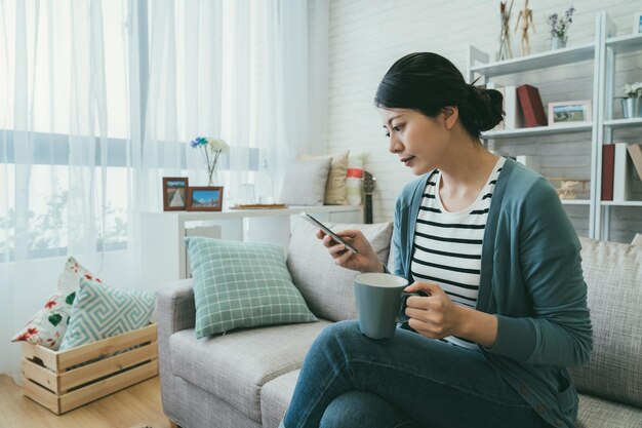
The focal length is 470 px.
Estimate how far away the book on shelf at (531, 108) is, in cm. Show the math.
Endpoints: (526, 84), (536, 126)
Real size ≈ 23.8 cm
Size in pixels = √((536 - 526)² + (126 - 84)²) = 43 px
Distance = focal length · real size / size in pixels = 470 · 23.8 / 43 = 260.1 cm
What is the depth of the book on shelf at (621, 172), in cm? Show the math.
Endpoints: (622, 142), (620, 201)
Real size ≈ 28.1 cm
Size in pixels = √((622 - 620)² + (201 - 142)²) = 59 px
Distance = focal length · real size / size in pixels = 470 · 28.1 / 59 = 223.8 cm
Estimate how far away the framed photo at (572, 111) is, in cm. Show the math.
Endpoints: (547, 114), (591, 110)
Real size ≈ 22.7 cm
Size in pixels = √((591 - 547)² + (114 - 110)²) = 44 px
Distance = focal length · real size / size in pixels = 470 · 22.7 / 44 = 242.5 cm
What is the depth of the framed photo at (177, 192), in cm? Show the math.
Endpoints: (175, 177), (175, 211)
Real size ≈ 18.1 cm
Size in pixels = 211 - 177 = 34 px
Distance = focal length · real size / size in pixels = 470 · 18.1 / 34 = 250.2 cm
